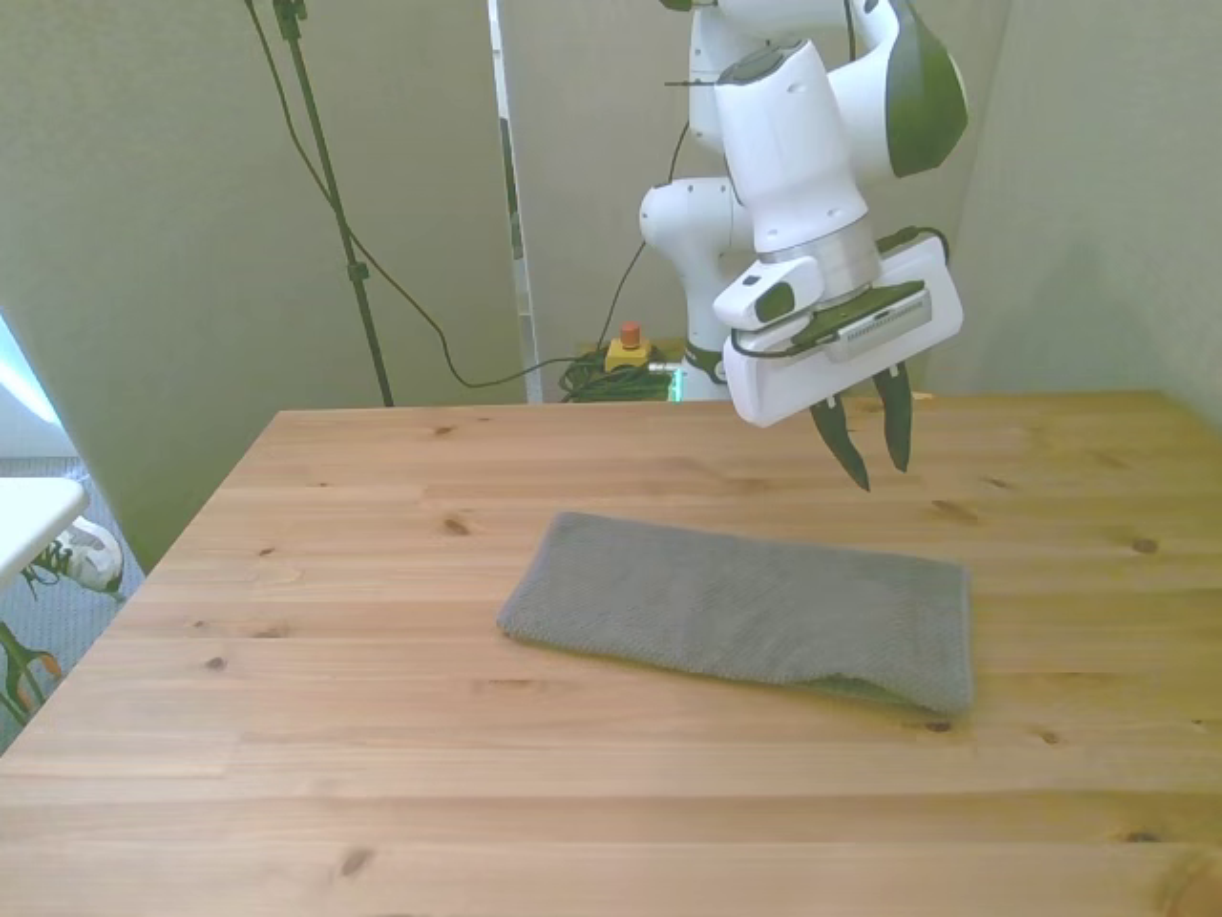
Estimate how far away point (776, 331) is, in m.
0.56
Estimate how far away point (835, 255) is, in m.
0.54
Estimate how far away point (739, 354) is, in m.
0.57
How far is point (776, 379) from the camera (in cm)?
58.5
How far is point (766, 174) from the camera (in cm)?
52.6
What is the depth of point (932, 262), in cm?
58.8
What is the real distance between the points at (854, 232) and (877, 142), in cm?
8.7
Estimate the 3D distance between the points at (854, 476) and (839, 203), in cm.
23.1
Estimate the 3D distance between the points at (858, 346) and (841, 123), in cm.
16.4
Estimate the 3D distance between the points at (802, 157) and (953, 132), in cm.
14.0
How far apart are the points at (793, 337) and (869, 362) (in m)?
0.07
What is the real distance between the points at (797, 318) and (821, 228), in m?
0.07
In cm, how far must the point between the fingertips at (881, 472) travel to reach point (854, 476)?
2.6
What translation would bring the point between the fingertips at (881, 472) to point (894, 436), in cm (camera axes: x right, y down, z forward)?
0.4, -3.1, -2.0
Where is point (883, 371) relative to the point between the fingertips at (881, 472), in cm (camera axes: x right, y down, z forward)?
-1.3, -8.3, -4.0
